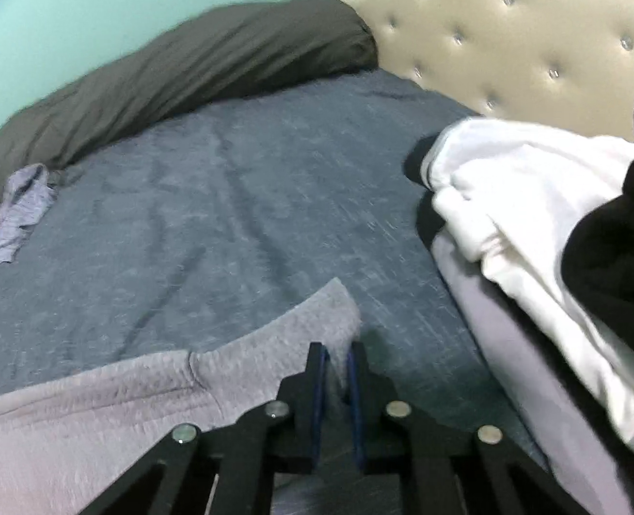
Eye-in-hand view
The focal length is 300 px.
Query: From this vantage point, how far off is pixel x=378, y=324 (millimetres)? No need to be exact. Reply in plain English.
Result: Depth: 208 millimetres.
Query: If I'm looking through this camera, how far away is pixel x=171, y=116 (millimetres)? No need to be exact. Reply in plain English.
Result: It's 509 millimetres away.
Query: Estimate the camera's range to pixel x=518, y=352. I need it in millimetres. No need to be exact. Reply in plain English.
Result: The depth is 146 millimetres.
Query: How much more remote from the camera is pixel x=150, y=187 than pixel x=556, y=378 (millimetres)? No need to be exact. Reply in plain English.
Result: By about 243 millimetres.
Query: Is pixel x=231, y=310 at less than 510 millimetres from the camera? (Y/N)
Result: Y
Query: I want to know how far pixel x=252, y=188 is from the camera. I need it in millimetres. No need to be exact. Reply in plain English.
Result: Its depth is about 335 millimetres.
